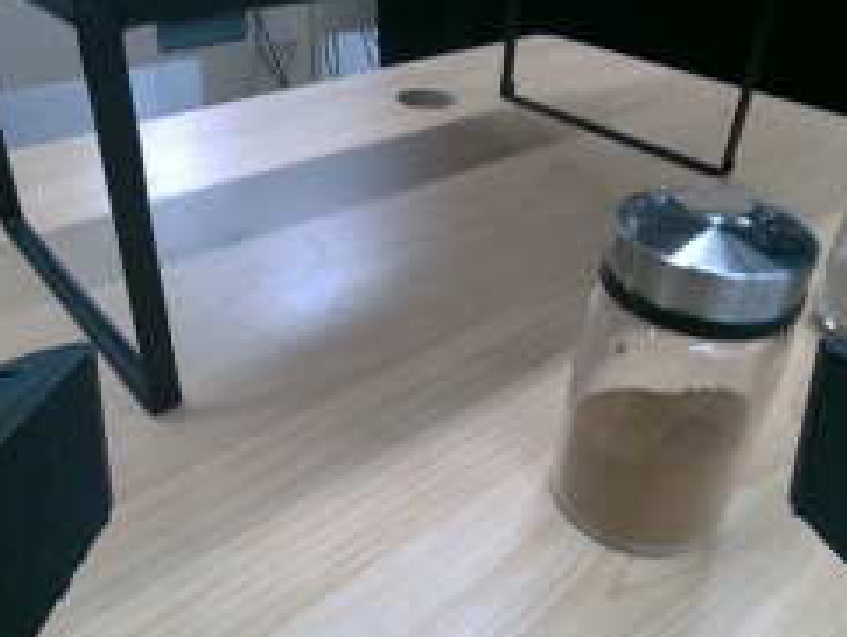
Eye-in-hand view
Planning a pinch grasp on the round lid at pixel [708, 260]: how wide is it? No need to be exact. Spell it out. five centimetres
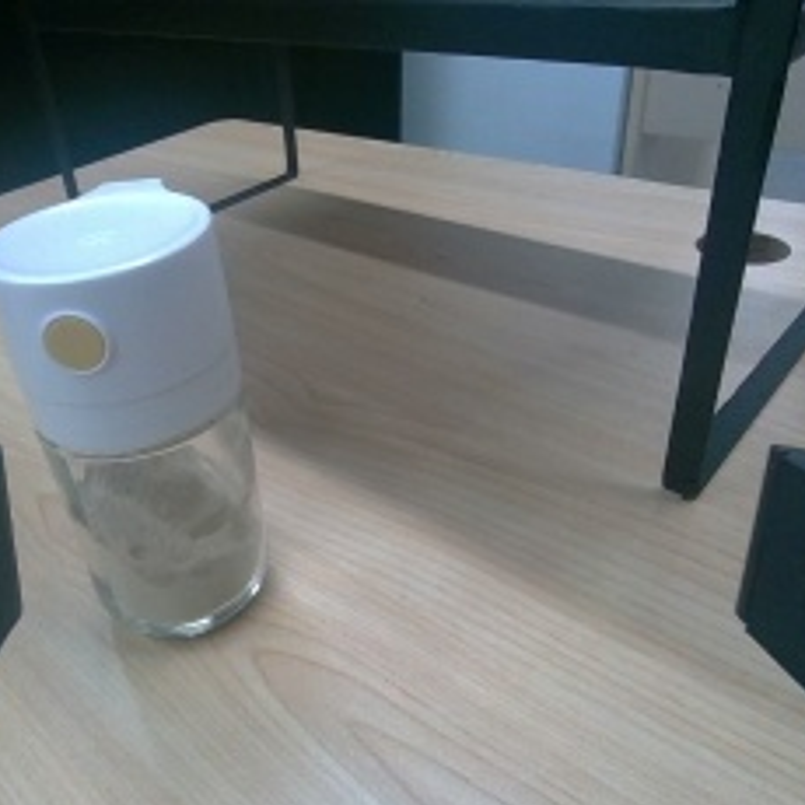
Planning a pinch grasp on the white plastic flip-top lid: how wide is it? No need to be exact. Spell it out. six centimetres
